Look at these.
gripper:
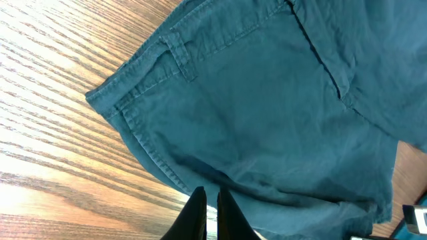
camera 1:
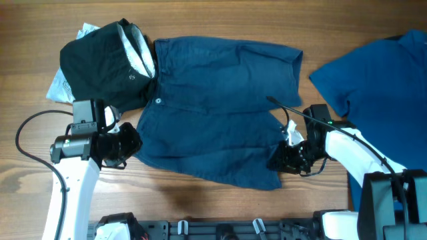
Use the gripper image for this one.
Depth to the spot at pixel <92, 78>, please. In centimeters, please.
16.0 cm
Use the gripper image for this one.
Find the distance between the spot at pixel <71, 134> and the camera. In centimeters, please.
16.6 cm
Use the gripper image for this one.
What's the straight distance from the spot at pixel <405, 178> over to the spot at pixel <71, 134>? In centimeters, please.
56.1 cm
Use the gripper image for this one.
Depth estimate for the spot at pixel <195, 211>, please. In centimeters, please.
7.0 cm
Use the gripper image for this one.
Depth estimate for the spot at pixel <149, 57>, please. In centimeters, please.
16.2 cm
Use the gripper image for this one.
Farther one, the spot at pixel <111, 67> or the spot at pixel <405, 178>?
the spot at pixel <405, 178>
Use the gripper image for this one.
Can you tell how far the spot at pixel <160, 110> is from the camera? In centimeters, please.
17.5 cm
